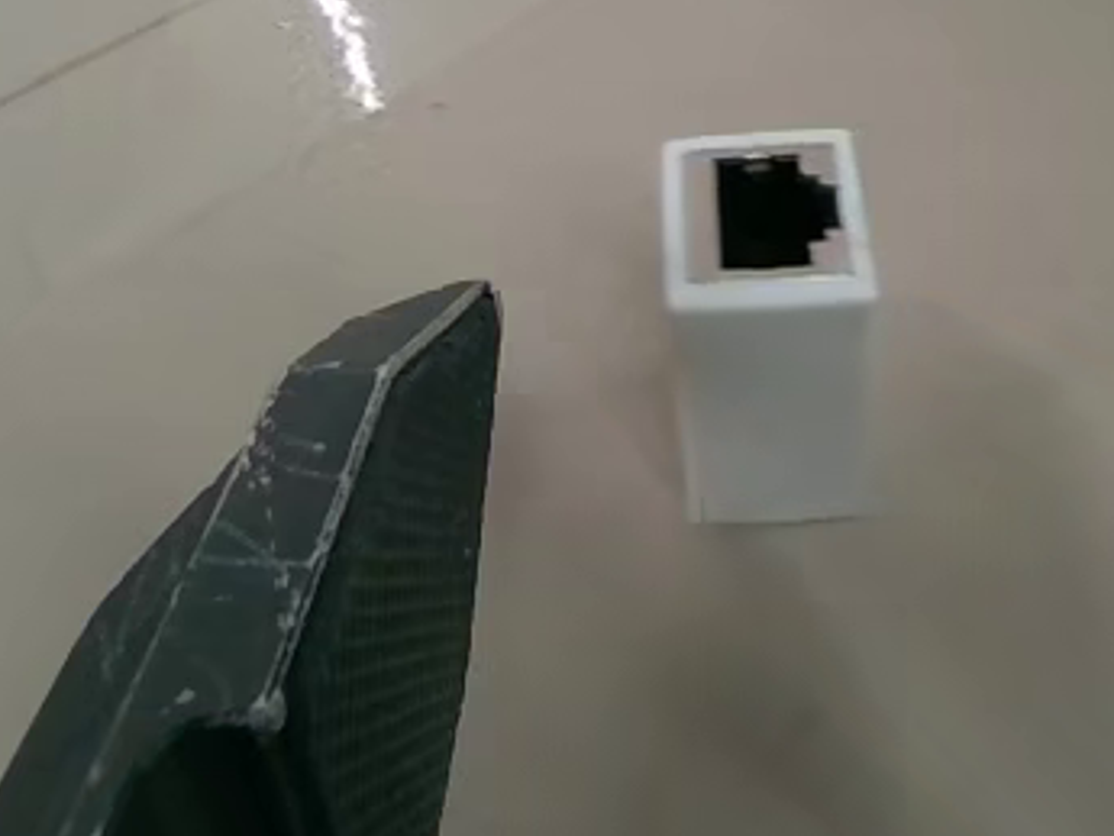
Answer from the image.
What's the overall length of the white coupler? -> About 3.5 cm
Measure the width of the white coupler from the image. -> About 1.5 cm
